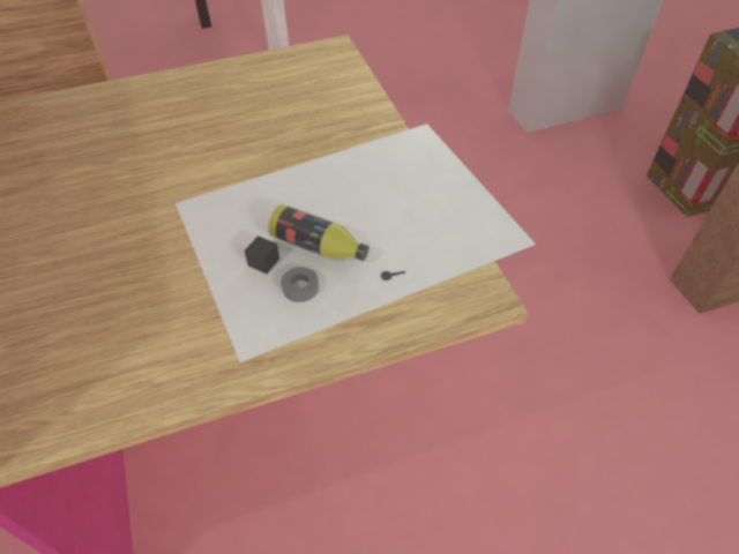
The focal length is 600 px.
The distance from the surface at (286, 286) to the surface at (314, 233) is 11 cm.
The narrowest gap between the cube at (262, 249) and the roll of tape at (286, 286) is 4 cm.
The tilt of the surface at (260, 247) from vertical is 90 degrees.
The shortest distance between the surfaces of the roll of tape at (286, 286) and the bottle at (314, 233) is 3 cm.
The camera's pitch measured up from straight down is 39 degrees.
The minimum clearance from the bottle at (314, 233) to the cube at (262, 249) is 2 cm.
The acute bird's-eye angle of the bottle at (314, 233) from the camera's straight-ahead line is 62 degrees.
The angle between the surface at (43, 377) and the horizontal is 0 degrees.
